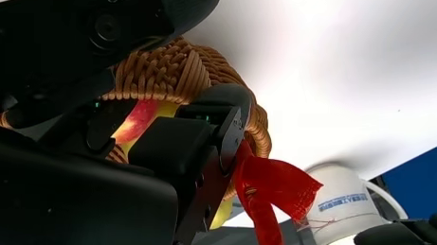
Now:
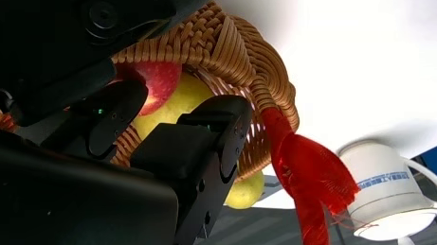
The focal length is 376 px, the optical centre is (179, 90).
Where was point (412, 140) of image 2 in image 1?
[370, 163]
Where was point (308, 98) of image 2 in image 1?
[276, 124]
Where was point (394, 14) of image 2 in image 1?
[354, 50]
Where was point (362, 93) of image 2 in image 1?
[325, 119]
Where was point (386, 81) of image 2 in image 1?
[347, 109]
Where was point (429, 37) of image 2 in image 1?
[385, 71]
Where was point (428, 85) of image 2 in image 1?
[385, 113]
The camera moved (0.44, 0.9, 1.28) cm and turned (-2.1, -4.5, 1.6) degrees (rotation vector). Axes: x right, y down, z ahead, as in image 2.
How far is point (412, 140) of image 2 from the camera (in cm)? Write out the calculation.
In image 1: (370, 163)
Lens distortion: small
With the camera's turn undone = (370, 163) rotated by (2.1, 4.5, -1.6) degrees = (409, 146)
Disparity in y = 146 − 140 = 6 px, too small to triangulate
Estimated depth ≈ 47.3 cm
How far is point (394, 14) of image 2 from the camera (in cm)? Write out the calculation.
In image 1: (354, 50)
Lens distortion: small
With the camera's turn undone = (354, 50) rotated by (2.1, 4.5, -1.6) degrees = (391, 29)
Disparity in y = 29 − 14 = 15 px
Pixels from centre = 29 − 90 = -61 px
Depth = (focal length × move down − pixels from centre × move ahead) ÷ disparity = (376 × 0.9 − (-61) × 1.28) ÷ 15 = (338.4 − (-78.08)) ÷ 15 = 416.48 ÷ 15 = 27.8 cm
